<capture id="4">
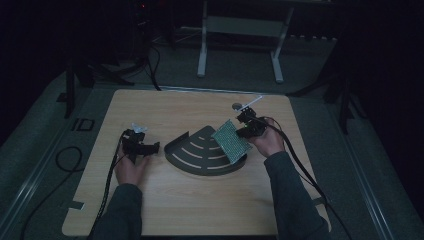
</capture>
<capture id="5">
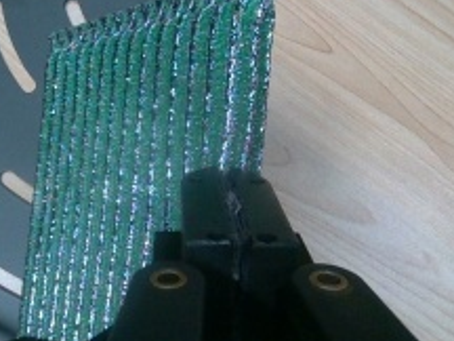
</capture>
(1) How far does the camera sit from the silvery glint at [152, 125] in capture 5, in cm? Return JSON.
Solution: {"estimate_cm": 13.5}
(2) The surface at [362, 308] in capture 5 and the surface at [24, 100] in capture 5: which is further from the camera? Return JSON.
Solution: {"estimate": "surface at [24, 100] in capture 5"}
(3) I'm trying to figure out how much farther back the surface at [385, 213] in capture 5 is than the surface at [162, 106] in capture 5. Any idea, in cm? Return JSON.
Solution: {"estimate_cm": 10.4}
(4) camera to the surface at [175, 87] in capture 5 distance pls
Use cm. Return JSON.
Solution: {"estimate_cm": 12.9}
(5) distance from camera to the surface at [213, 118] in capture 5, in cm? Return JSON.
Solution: {"estimate_cm": 12.0}
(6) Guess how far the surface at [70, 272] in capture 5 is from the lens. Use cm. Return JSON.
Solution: {"estimate_cm": 15.5}
